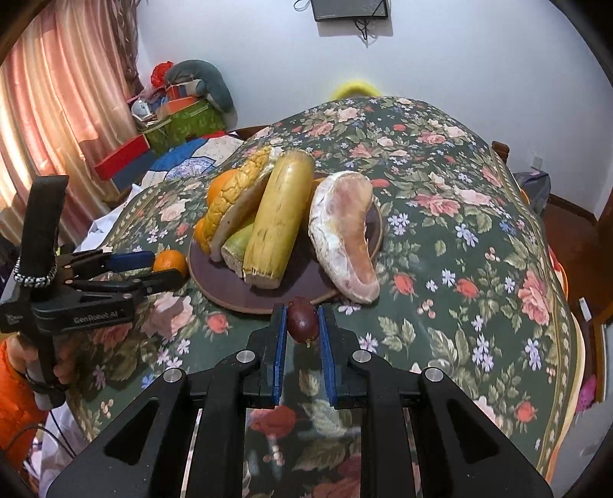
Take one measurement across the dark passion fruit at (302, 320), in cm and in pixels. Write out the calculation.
Actual size ≈ 2.4 cm
Opposite edges: (302, 297), (302, 343)
Size in the image = 343 - 297 = 46 px
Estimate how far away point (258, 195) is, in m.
0.19
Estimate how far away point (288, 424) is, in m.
0.12
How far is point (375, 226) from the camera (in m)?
0.20
